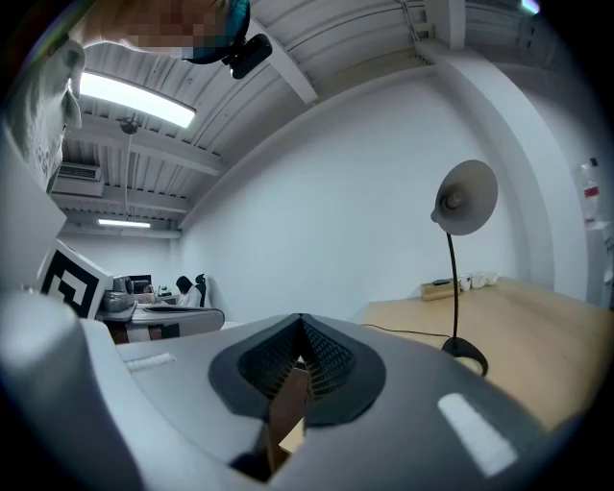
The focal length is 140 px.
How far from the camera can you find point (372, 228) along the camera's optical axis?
3.350 feet

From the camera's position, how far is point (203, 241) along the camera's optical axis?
244.6 cm

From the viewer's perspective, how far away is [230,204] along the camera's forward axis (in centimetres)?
197.3

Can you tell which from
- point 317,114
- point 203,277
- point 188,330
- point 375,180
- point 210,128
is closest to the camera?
point 188,330

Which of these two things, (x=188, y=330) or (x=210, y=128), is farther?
(x=210, y=128)

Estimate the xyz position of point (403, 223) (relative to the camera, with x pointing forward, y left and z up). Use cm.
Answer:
(91.0, -67.3, 15.2)

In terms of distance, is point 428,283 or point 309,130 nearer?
point 428,283

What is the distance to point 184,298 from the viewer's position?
184.1 cm

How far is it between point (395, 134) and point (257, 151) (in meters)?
1.566

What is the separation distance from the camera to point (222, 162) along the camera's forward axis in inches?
77.62

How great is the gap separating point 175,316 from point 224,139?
8.150 feet

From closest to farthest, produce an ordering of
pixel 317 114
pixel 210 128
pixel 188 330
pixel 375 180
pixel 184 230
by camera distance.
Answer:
pixel 188 330
pixel 375 180
pixel 317 114
pixel 210 128
pixel 184 230

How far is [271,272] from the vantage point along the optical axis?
1.514 metres

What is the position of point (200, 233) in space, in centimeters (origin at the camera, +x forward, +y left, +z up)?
(253.7, 215.6, 22.8)

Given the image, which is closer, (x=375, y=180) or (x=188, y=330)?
(x=188, y=330)

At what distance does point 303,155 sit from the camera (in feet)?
4.372

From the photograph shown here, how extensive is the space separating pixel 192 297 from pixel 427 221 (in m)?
3.004

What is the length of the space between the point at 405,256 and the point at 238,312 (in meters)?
2.073

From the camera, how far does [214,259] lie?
217.8 centimetres

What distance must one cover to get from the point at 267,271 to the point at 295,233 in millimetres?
537

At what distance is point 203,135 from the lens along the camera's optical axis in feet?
4.777

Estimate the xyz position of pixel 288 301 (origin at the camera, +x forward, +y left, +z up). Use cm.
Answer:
(139.2, 18.1, -55.7)

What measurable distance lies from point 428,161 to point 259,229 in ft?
5.575
